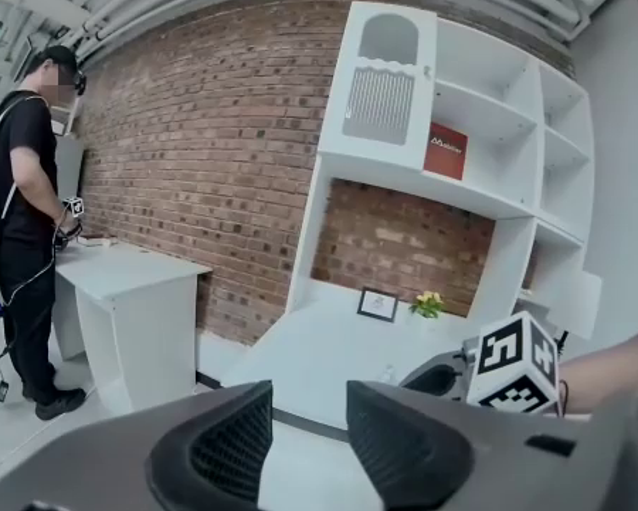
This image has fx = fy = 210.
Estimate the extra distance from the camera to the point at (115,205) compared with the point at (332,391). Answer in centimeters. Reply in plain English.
Around 81.7 centimeters, I think.

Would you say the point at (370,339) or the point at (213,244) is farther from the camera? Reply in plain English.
Farther: the point at (213,244)

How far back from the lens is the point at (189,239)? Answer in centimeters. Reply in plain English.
Close to 107.4 centimeters.

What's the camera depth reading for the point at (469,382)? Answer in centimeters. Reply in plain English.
Looks like 18.4 centimeters.

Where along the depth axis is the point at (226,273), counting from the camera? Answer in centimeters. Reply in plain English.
105.0 centimeters, roughly.

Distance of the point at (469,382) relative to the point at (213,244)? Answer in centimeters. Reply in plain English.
My estimate is 114.0 centimeters.

